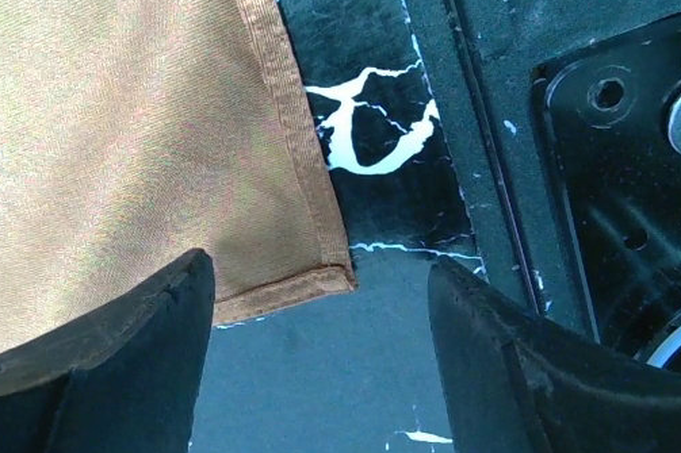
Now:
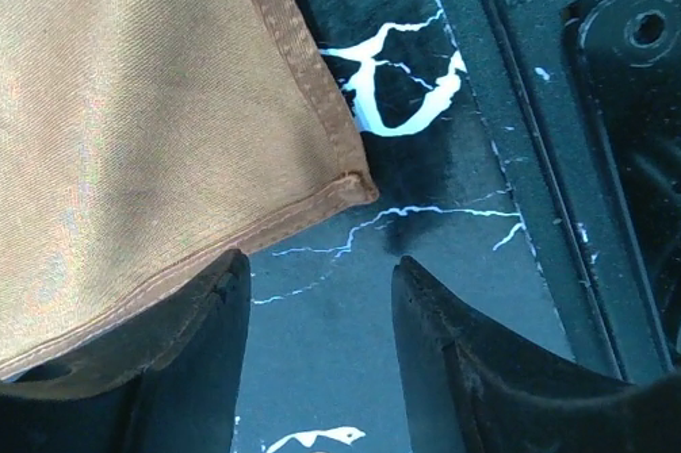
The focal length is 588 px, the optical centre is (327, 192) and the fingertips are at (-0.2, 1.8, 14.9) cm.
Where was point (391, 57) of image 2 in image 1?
[370, 99]
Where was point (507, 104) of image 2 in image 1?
[475, 152]
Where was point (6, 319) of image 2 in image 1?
out of view
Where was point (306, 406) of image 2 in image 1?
[260, 434]
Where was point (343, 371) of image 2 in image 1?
[299, 400]
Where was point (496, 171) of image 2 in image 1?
[461, 215]
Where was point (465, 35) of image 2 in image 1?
[440, 85]
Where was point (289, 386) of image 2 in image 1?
[244, 412]
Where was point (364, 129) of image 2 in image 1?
[338, 165]
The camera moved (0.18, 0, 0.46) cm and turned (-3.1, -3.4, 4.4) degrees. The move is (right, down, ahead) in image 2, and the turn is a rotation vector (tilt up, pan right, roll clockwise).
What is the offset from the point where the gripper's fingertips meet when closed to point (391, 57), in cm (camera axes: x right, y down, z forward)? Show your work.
Same point in image 1: (370, 99)
Lens distortion: small
With the camera's turn undone = (370, 99) rotated by (3.1, 3.4, -4.4) degrees = (397, 61)
Disparity in x = 397 - 391 = 6 px, too small to triangulate
Depth by eye ~ 13.2 cm
Right of the camera = (x - centre x) * depth / focal length = (391 - 327) * 13.2 / 588 = 1.4 cm
Down from the camera = (y - centre y) * depth / focal length = (57 - 192) * 13.2 / 588 = -3.0 cm
Offset = (right, down, depth) - fingertips = (1.4, -3.0, 13.2) - (-0.2, 1.8, 14.9) = (1.6, -4.8, -1.7) cm
Would the fingertips close on that exact spot? no
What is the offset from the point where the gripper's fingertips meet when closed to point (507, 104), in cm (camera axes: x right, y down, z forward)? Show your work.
Same point in image 1: (475, 152)
Lens distortion: small
With the camera's turn undone = (475, 152) rotated by (3.1, 3.4, -4.4) degrees = (509, 106)
Disparity in x = 509 - 507 = 2 px, too small to triangulate
Depth by eye ~ 14.0 cm
Right of the camera = (x - centre x) * depth / focal length = (507 - 327) * 14.0 / 588 = 4.3 cm
Down from the camera = (y - centre y) * depth / focal length = (104 - 192) * 14.0 / 588 = -2.1 cm
Offset = (right, down, depth) - fingertips = (4.3, -2.1, 14.0) - (-0.2, 1.8, 14.9) = (4.5, -3.9, -0.9) cm
Would the fingertips close on that exact spot? no
